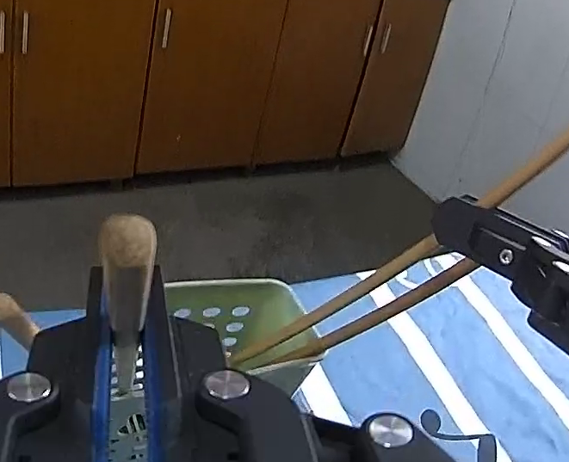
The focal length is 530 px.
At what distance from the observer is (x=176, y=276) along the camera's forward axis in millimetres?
1402

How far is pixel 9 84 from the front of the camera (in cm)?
119.9

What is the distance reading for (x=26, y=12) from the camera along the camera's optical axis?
110.3cm

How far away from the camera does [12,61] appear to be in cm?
116.3

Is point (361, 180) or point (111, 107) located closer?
point (111, 107)

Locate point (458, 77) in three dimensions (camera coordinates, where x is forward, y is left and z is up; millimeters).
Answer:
(1929, -703, 556)

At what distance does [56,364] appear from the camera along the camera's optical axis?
8.2cm

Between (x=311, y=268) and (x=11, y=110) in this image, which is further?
(x=311, y=268)

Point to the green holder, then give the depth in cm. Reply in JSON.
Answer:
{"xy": [236, 308], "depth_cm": 30.9}

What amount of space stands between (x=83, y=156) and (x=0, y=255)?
15.53 inches

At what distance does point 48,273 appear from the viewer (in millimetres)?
1266

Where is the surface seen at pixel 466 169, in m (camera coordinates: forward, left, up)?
(1.973, -0.721, 0.209)

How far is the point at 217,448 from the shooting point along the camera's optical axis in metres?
0.072

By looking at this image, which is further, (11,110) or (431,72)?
(431,72)

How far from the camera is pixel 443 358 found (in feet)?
1.713

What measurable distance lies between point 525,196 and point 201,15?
1275 mm

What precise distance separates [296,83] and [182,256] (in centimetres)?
68.6

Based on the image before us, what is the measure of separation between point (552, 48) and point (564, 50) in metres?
0.048
